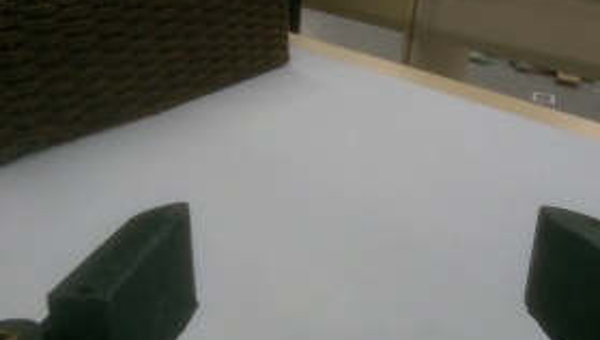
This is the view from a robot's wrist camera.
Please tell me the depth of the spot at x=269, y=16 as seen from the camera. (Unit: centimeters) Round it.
51 cm.
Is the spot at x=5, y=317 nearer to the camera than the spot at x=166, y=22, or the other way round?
The spot at x=5, y=317 is closer to the camera.
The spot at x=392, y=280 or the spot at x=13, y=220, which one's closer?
The spot at x=392, y=280 is closer to the camera.
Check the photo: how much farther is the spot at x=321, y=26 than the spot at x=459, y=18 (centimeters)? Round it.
47 cm.
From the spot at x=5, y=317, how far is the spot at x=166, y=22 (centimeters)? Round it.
27 cm
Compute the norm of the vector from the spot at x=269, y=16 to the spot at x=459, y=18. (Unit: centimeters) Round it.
Somewhere around 145 cm.
